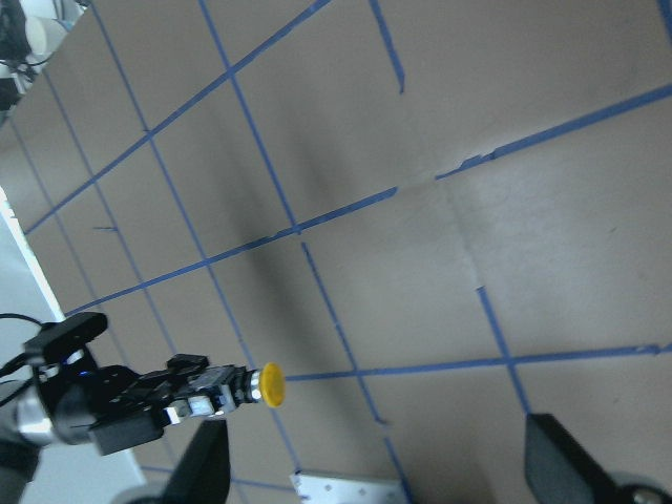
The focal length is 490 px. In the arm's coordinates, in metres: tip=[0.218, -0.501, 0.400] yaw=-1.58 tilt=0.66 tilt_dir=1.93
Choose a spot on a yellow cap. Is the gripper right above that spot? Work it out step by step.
Yellow cap: pixel (271, 380)
Where the gripper would land: (600, 195)
Gap right in the image: about -0.229 m
Gap up in the image: about -0.166 m
Image right, in the arm's axes = (cos(yaw), sin(yaw)) = (cos(-1.58), sin(-1.58)) = (-0.009, -1.000)
Image up, in the arm's axes = (-sin(yaw), cos(yaw)) = (1.000, -0.009)
Move = gap right * image right + gap up * image up = -0.229 * (-0.009, -1.000) + (-0.166) * (1.000, -0.009) = (-0.164, 0.230) m
Goal = tip + move = (0.218, -0.501) + (-0.164, 0.230) = (0.054, -0.271) m
Distance to move = sqrt((-0.164)^2 + 0.230^2) = 0.282 m
Lined up (within 0.02 m)? 0.282 >= 0.02, so no
